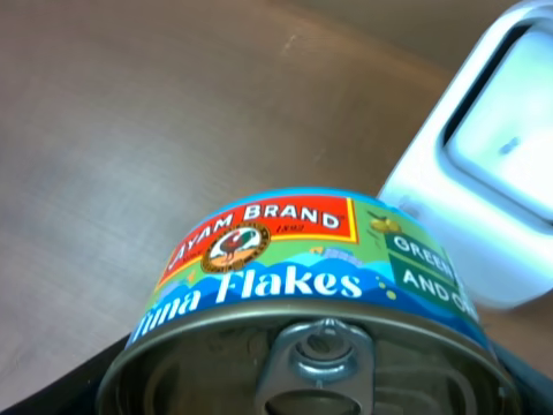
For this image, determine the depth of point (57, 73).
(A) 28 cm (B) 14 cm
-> (A) 28 cm
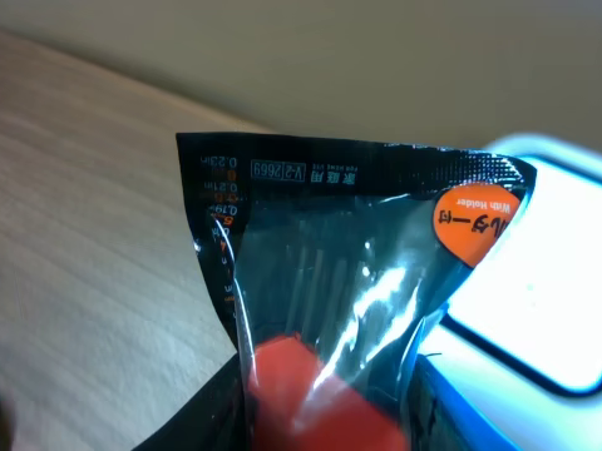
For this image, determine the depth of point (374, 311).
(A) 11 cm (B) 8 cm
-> (B) 8 cm
